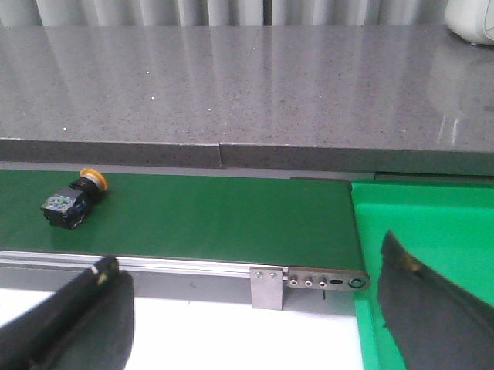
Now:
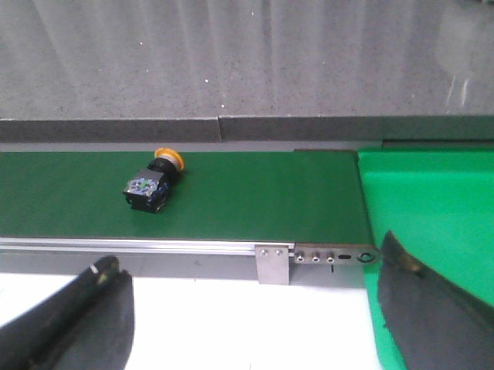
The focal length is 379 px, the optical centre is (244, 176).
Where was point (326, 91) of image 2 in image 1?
[323, 123]
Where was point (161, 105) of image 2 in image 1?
[165, 131]
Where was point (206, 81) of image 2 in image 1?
[209, 110]
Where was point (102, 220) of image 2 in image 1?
[102, 238]
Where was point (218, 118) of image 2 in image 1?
[219, 144]
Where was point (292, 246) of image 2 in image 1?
[286, 269]
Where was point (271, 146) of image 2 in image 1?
[268, 173]
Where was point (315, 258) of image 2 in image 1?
[308, 282]
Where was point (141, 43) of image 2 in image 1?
[147, 72]
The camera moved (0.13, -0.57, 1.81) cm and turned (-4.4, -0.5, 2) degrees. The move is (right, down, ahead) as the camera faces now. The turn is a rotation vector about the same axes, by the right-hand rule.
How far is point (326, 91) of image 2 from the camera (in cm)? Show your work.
In image 1: (323, 123)
Lens distortion: small
Without the rotation = (323, 123) rotated by (4.4, 0.5, -2) degrees = (325, 90)
Parallax in x = 325 - 326 = -1 px, too small to triangulate
Depth ≈ 54.8 cm
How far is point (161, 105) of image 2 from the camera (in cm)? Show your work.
In image 1: (165, 131)
Lens distortion: small
Without the rotation = (165, 131) rotated by (4.4, 0.5, -2) degrees = (165, 104)
Parallax in x = 165 - 161 = 4 px, too small to triangulate
Depth ≈ 55.2 cm
